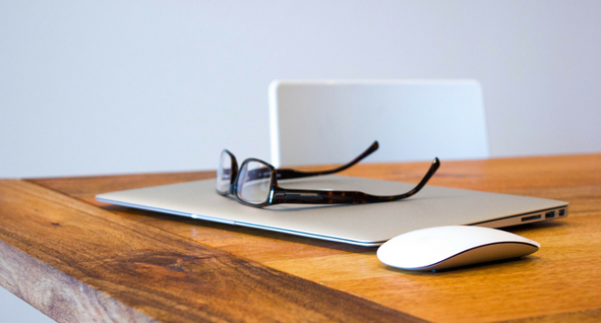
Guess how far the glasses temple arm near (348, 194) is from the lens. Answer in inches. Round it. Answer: Close to 25 inches.
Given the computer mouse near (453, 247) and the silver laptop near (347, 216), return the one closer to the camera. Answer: That would be the computer mouse.
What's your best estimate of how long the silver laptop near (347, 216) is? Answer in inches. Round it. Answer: Somewhere around 14 inches.
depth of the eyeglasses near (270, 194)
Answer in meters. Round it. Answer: It's 0.62 meters away.
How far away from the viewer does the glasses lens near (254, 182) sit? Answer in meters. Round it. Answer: The glasses lens near (254, 182) sits about 0.65 meters away.
